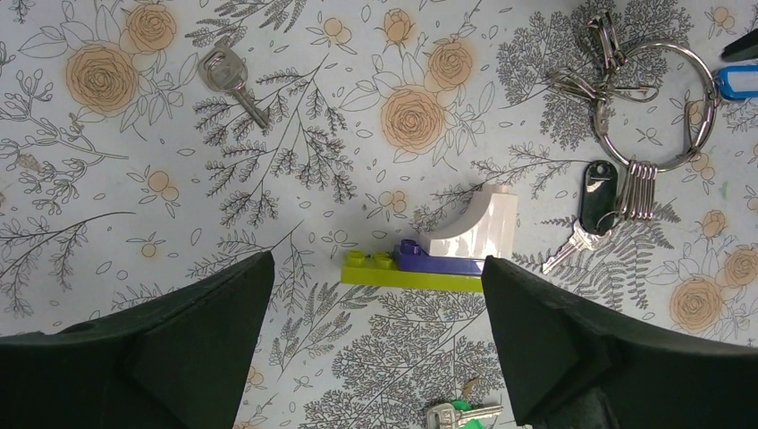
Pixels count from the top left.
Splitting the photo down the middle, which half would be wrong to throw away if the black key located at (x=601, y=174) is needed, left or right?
Right

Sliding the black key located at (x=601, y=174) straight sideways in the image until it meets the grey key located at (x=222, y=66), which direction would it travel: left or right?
Left

